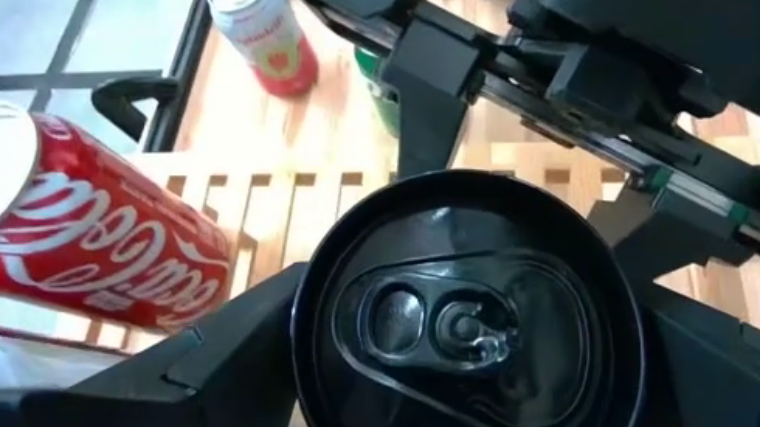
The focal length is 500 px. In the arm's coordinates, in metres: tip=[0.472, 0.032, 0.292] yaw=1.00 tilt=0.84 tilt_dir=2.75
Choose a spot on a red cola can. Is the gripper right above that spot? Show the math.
Red cola can: at (44, 225)
Spot straight below the gripper: (454, 285)
Gap right in the picture ≈ -0.131 m
Gap up in the picture ≈ 0.032 m
Picture right, in the arm's axes = (cos(yaw), sin(yaw)) = (cos(1.00), sin(1.00)) = (0.540, 0.841)
Picture up, in the arm's axes = (-sin(yaw), cos(yaw)) = (-0.841, 0.540)
Move = gap right × picture right + gap up × picture up = -0.131 × (0.540, 0.841) + 0.032 × (-0.841, 0.540) = (-0.098, -0.093) m
Target = tip + move = (0.472, 0.032) + (-0.098, -0.093) = (0.374, -0.061) m
Distance to move = √((-0.098)² + (-0.093)²) = 0.135 m
Lined up (within 0.02 m)? 0.135 ≥ 0.02, so no
